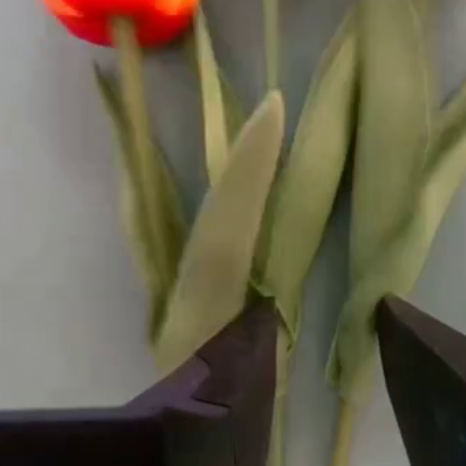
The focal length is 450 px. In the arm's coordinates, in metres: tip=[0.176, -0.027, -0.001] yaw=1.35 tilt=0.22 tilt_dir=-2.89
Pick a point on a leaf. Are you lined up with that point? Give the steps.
Leaf: at (218, 254)
Spot straight below the gripper: (338, 315)
Gap right in the image: about -0.026 m
Gap up in the image: about 0.017 m
Image right, in the arm's axes = (cos(yaw), sin(yaw)) = (cos(1.35), sin(1.35)) = (0.219, 0.976)
Image up, in the arm's axes = (-sin(yaw), cos(yaw)) = (-0.976, 0.219)
Move = gap right * image right + gap up * image up = -0.026 * (0.219, 0.976) + 0.017 * (-0.976, 0.219) = (-0.022, -0.022) m
Target = tip + move = (0.176, -0.027) + (-0.022, -0.022) = (0.154, -0.049) m
Distance to move = sqrt((-0.022)^2 + (-0.022)^2) = 0.031 m
Lined up (within 0.02 m)? 0.031 >= 0.02, so no
